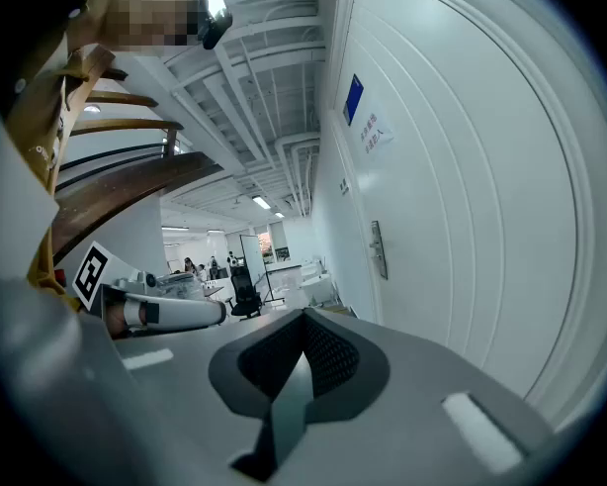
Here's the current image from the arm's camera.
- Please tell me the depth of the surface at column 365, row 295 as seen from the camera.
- Roughly 122.0 centimeters from the viewpoint.
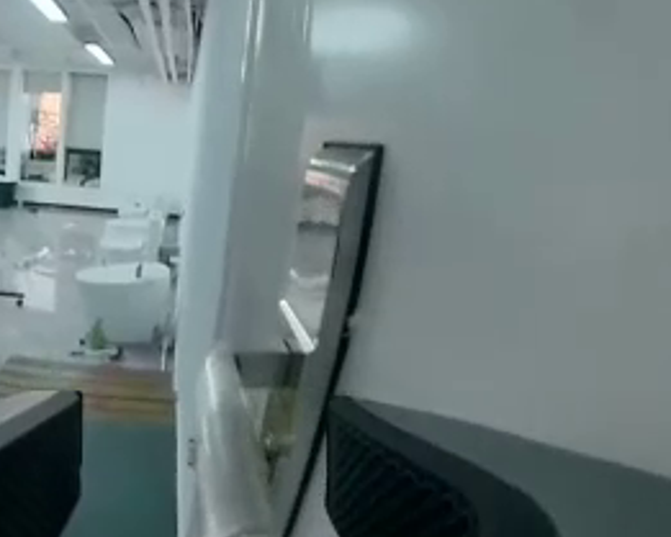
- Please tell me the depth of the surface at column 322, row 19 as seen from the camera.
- Roughly 24.2 centimeters from the viewpoint.
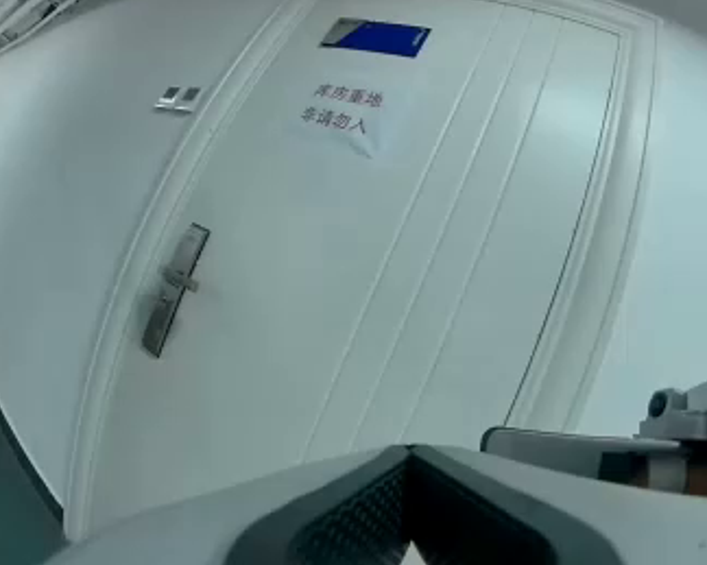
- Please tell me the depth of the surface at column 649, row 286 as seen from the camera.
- Roughly 48.0 centimeters from the viewpoint.
